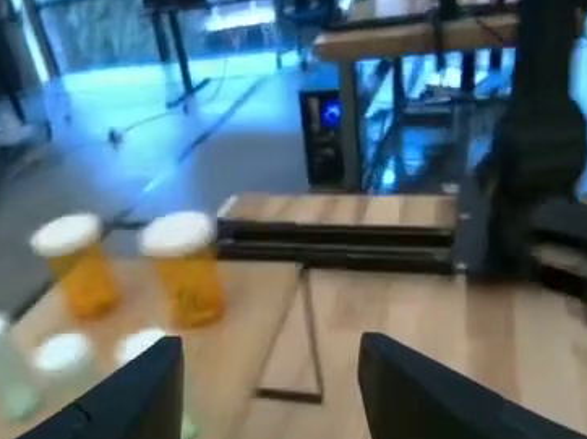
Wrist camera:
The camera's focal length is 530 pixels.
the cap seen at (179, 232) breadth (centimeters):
4.6
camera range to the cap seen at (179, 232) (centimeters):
32.6
